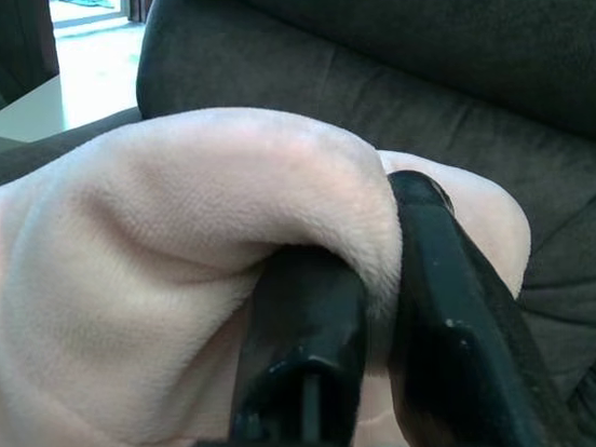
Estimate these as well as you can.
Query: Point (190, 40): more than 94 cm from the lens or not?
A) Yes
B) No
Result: B)
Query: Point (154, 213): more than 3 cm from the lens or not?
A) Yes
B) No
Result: A)
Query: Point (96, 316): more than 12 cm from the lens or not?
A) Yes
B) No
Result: B)
